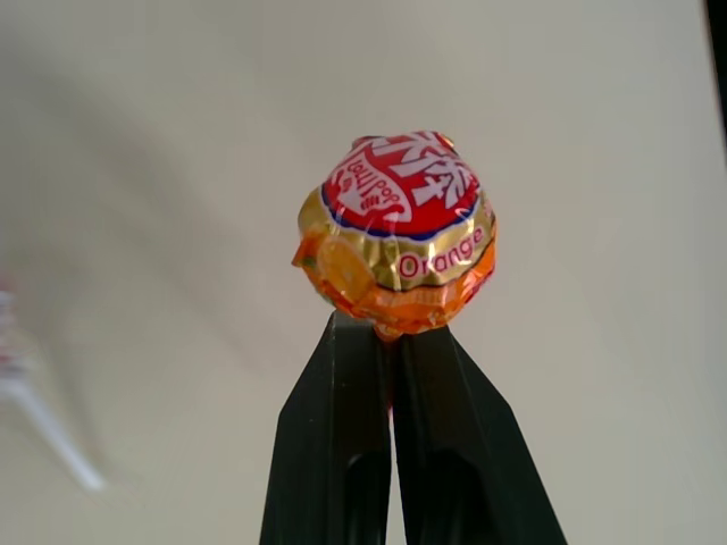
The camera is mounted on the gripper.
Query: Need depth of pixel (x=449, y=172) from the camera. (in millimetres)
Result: 71 millimetres
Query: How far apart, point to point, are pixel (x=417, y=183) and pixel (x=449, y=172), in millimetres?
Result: 6 millimetres
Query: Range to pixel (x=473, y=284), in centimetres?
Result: 7.0 centimetres
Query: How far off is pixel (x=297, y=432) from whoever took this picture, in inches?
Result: 2.5 inches
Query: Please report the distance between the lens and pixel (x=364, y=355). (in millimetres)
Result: 73 millimetres
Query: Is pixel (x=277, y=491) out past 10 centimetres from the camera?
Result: no
